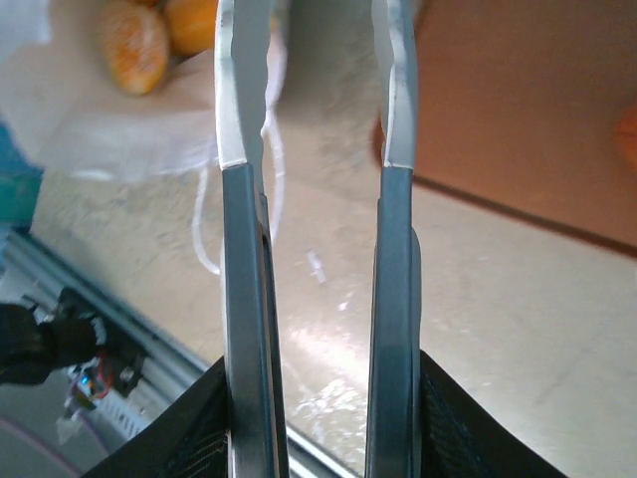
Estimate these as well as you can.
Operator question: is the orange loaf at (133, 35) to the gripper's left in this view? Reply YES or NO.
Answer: YES
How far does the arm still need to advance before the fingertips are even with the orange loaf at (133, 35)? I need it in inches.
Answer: 12.8
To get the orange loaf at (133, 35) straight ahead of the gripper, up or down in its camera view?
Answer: up
